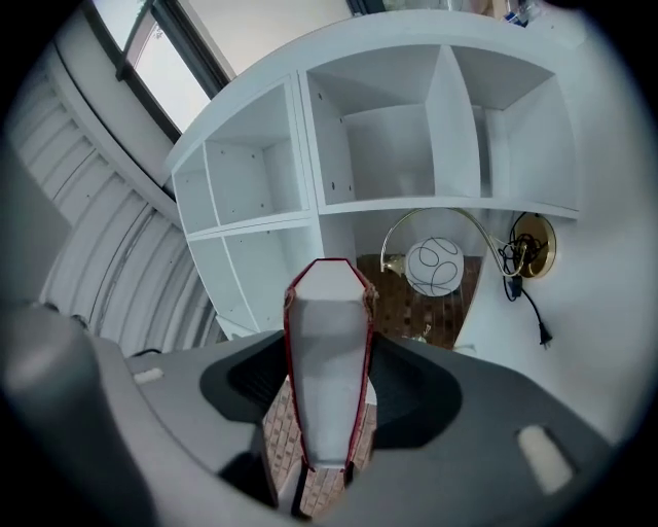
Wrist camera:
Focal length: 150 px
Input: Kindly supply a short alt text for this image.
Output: Wide-angle view from above a gripper, showing white shelves and a brass-coloured lamp with a white shade.
Input: Distance between the globe lamp near (437, 267) and the spot at pixel (406, 261) please
Answer in cm.
Output: About 7.0 centimetres.
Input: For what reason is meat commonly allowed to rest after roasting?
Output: Resting allows the juices to settle within the meat, so that less is lost when it is carved.
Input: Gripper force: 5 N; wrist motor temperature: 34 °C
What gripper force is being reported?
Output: The reported gripper force is 5 N.
Input: How far into the scene is the spot at pixel (348, 327), counting from the camera in cm?
Output: Looks like 7.9 centimetres.
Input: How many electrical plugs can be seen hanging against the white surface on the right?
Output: One electrical plug can be seen there.
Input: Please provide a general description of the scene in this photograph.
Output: The photograph shows a white shelving unit with mostly empty compartments, seen through a wide-angle lens with dark corners. A lamp with a curved brass-coloured arm, a round base and a white rounded shade lies at the lower right of the unit, with a black cord trailing from it. Grey gripper parts and a pale, elongated panel with a red edge occupy the foreground.
